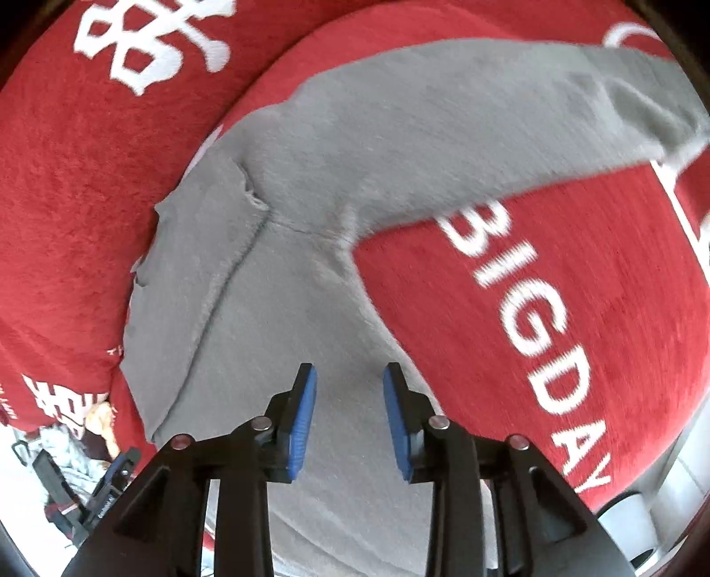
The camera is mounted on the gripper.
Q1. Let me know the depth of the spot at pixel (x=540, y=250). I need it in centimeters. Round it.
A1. 10 cm or so.

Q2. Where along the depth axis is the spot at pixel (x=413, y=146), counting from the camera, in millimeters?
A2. 125 mm, roughly.

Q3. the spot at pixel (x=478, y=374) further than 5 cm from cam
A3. yes

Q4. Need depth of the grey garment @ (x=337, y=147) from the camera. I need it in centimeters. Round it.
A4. Its depth is about 14 cm.

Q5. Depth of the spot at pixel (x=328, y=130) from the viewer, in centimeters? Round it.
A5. It's about 15 cm away.

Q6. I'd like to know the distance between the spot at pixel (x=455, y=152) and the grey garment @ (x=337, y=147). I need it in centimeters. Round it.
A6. Close to 7 cm.

